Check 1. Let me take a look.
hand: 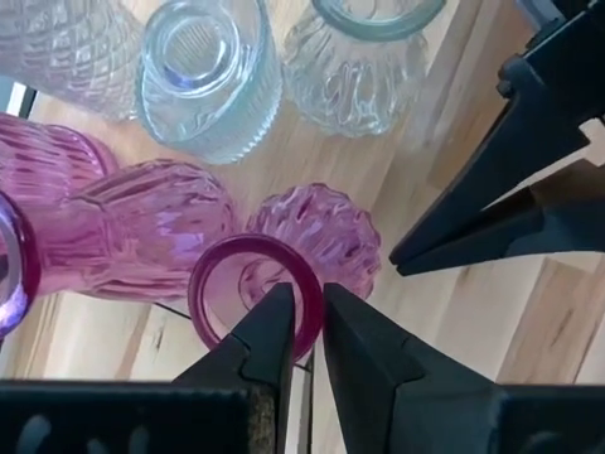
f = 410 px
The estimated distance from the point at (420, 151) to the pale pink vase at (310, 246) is 140 mm.
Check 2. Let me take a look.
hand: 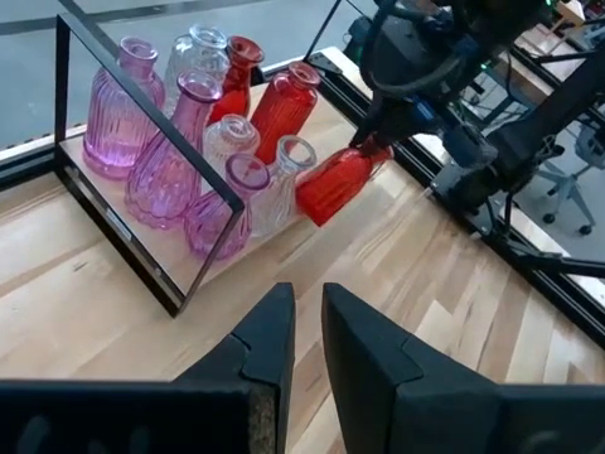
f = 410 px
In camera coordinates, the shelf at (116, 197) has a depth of 373 mm.
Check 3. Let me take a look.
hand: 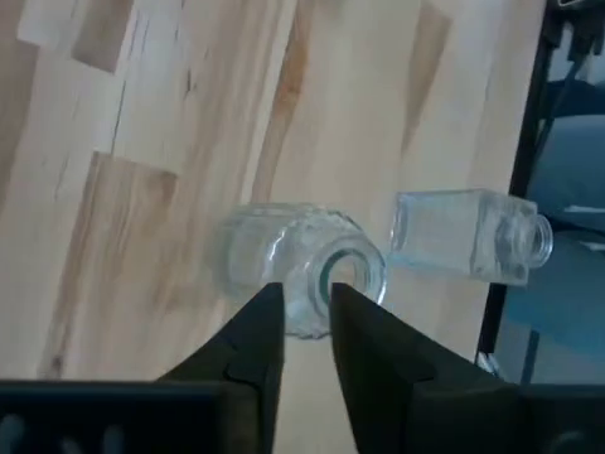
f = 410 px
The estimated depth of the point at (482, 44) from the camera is 332 mm.
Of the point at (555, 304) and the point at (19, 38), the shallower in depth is the point at (19, 38).
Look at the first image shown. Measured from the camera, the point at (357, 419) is 79 mm away.
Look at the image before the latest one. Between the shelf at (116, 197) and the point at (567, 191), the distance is 3316 mm.
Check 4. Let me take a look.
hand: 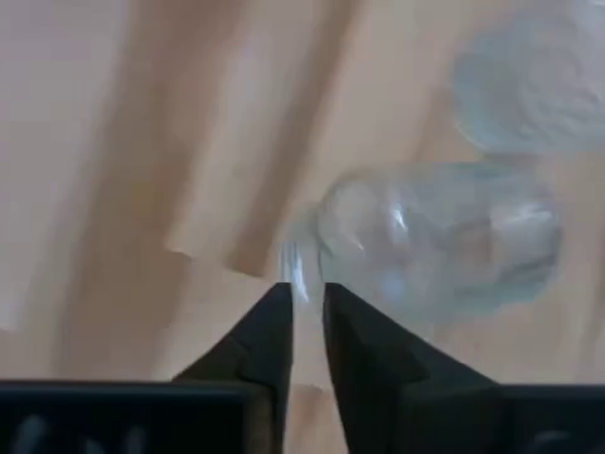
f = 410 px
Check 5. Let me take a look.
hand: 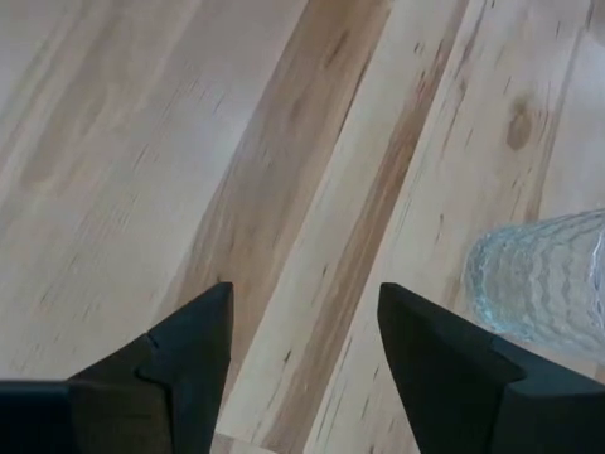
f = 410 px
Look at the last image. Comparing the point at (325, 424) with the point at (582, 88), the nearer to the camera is the point at (325, 424).
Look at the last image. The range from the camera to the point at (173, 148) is 173 mm.
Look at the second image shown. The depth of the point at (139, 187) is 354 mm.
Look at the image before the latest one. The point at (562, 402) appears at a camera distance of 37 mm.
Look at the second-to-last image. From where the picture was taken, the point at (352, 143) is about 188 mm away.
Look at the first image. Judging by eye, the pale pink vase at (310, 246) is 146 mm from the camera.
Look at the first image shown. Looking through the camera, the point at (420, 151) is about 256 mm away.
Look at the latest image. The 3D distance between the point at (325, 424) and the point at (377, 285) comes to 71 mm.
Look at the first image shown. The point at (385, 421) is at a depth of 66 mm.
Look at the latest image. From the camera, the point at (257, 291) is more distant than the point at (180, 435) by 123 mm.
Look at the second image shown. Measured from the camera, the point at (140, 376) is 339 mm away.
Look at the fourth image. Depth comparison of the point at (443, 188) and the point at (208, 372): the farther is the point at (443, 188).
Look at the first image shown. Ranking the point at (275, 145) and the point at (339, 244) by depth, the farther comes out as the point at (275, 145).
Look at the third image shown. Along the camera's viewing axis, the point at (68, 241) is 193 mm out.
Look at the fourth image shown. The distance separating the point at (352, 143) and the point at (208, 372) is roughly 145 mm.
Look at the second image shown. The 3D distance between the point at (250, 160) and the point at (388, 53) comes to 138 mm.
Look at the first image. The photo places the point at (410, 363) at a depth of 65 mm.
